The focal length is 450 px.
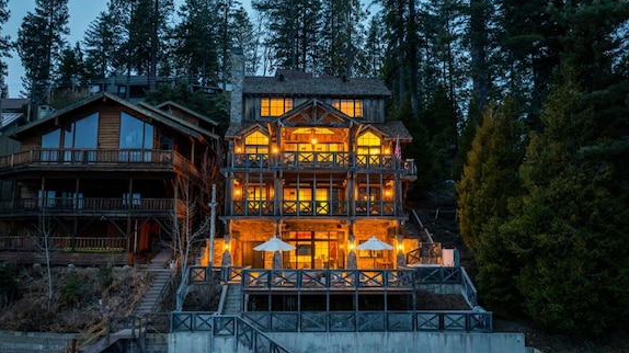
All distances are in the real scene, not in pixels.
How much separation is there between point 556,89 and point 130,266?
2170 cm

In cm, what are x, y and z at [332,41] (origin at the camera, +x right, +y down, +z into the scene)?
(186, -1394, 4655)

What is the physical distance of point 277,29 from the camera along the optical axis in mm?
46543

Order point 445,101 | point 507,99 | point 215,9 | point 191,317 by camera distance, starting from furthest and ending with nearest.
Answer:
point 215,9
point 445,101
point 507,99
point 191,317

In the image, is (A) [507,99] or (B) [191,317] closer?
(B) [191,317]

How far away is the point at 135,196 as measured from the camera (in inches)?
1077

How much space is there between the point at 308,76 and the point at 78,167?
16.6m

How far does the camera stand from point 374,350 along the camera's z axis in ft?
54.9

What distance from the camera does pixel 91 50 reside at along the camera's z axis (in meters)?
54.9

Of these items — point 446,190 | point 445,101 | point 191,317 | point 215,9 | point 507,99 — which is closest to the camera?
point 191,317

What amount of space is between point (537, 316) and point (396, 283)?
5.46 m

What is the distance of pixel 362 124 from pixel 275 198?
268 inches

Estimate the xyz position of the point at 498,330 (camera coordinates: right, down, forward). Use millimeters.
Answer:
(7408, 6216, 18080)

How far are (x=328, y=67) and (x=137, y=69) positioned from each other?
1003 inches

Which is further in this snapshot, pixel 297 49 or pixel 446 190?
pixel 297 49

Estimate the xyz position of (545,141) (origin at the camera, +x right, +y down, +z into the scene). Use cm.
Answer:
(955, -143, 1868)

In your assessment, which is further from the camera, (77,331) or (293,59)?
(293,59)

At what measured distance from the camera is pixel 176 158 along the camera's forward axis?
2570 centimetres

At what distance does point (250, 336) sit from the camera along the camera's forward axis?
1646 centimetres

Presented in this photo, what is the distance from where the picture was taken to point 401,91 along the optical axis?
41357mm

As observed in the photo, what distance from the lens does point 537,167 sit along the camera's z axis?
18.6m

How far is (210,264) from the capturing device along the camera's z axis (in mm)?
21224

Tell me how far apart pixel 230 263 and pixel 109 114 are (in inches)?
488
